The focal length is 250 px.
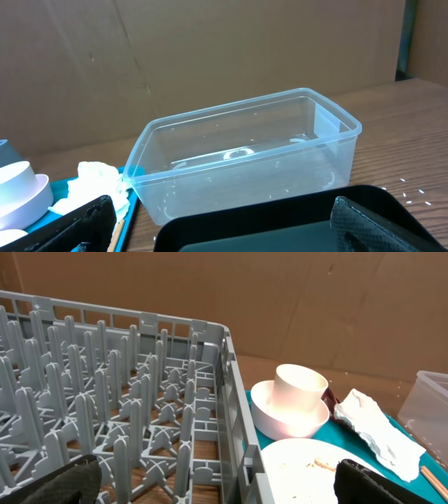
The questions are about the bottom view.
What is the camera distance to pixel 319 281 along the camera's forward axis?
540 mm

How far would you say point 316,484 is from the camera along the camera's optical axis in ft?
0.969

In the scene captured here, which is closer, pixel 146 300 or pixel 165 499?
pixel 165 499

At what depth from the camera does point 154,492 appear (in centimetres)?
25.2

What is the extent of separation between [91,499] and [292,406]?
0.296 meters

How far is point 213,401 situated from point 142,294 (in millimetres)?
324

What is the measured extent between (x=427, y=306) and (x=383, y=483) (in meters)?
0.682

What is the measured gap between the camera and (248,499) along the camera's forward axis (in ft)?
0.615

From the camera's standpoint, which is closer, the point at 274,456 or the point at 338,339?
the point at 274,456

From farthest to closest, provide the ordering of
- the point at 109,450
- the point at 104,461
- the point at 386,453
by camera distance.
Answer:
1. the point at 386,453
2. the point at 109,450
3. the point at 104,461

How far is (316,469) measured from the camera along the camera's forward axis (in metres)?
0.317

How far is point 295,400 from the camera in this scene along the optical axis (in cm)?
33.9

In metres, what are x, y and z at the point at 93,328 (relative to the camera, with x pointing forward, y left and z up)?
(0.448, 0.242, 0.092)

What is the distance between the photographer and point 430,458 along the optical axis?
0.373 meters

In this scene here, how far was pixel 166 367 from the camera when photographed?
0.472 m

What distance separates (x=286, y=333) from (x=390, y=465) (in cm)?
35.2

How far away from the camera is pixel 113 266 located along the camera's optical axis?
52.4 cm

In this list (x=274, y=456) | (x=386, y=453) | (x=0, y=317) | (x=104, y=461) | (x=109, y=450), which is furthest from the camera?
(x=0, y=317)

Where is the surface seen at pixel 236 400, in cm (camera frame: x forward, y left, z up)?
(28.5, -1.4, -2.6)

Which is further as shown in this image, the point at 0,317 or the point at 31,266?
the point at 31,266

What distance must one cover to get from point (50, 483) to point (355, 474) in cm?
9.5

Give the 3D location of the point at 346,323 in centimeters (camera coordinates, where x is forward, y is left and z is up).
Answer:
(58.8, -29.0, 12.9)

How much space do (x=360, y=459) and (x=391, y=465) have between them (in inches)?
2.25
